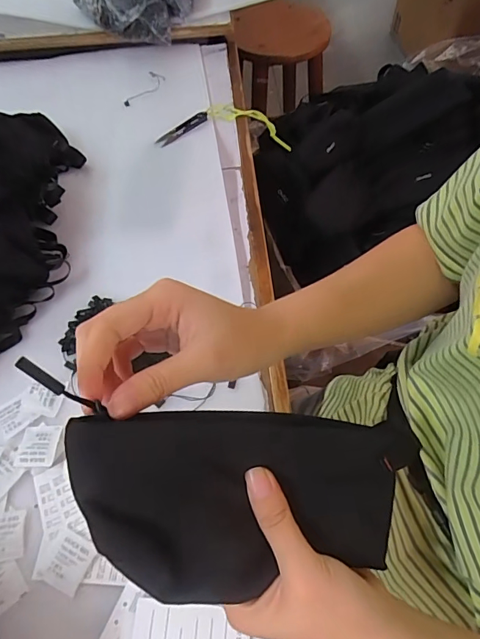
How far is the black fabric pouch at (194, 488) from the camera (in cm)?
23.8
